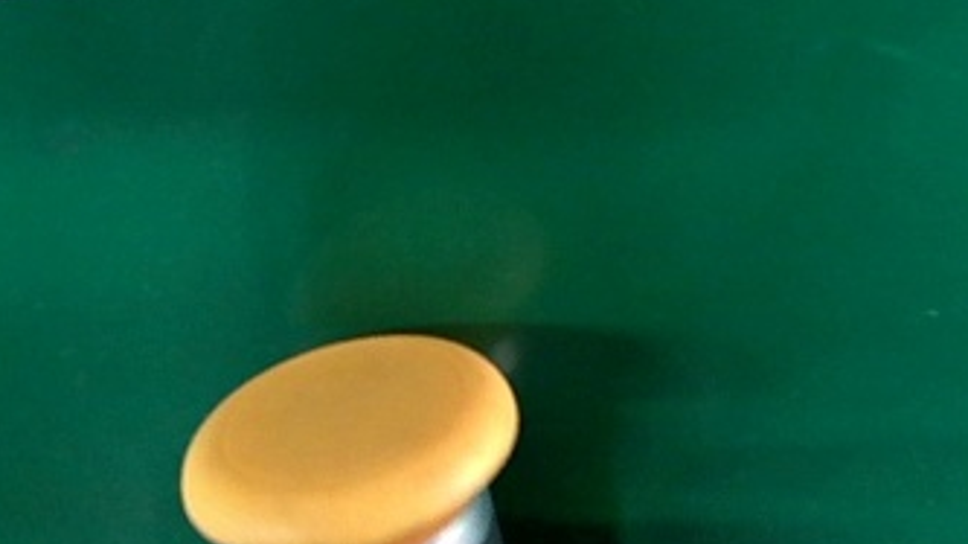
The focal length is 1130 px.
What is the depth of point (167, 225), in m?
0.15
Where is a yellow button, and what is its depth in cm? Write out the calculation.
Location: (332, 464)
Opposite edges: (188, 504), (515, 411)
Apparent size = sqrt((515 - 188)^2 + (504 - 411)^2) = 340 px
Physical size ≈ 4.0 cm
Depth = focal length * physical size / apparent size = 1130 * 4.0 / 340 = 13.3 cm
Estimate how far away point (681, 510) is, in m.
0.15
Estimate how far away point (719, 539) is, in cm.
15.3
